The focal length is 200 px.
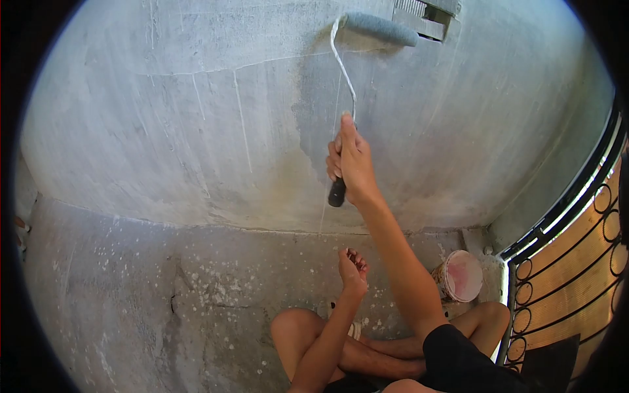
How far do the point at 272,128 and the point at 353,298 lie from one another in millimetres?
393

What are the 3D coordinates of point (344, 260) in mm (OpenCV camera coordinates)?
(45, 141, 456)

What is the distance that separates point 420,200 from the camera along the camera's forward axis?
57.0 cm

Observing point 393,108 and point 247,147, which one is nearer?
point 393,108

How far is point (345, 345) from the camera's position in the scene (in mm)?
388

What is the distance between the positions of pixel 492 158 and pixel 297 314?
25.56 inches

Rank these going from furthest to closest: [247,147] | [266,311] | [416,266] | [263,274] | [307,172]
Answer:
[263,274] > [266,311] > [307,172] > [247,147] > [416,266]

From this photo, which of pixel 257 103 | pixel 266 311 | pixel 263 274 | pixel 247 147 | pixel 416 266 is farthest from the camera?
pixel 263 274

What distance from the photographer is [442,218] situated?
655 millimetres

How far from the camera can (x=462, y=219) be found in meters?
0.673

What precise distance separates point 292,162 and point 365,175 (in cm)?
21.9

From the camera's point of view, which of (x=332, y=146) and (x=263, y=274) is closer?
(x=332, y=146)

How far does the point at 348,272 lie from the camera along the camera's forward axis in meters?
0.425

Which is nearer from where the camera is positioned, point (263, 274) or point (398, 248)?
point (398, 248)

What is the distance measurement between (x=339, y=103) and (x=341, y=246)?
1.589 feet

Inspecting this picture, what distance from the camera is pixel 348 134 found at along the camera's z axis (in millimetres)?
272

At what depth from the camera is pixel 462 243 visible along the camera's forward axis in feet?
2.273

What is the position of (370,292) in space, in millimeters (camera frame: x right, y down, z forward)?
(147, 305, 601)

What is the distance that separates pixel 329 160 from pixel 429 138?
245 millimetres

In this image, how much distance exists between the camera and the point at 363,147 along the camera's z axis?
0.293 m

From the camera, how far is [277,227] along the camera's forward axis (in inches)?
26.74

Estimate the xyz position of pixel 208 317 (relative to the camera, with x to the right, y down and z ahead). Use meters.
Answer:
(-0.388, 0.393, 0.504)

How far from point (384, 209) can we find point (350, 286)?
0.207m
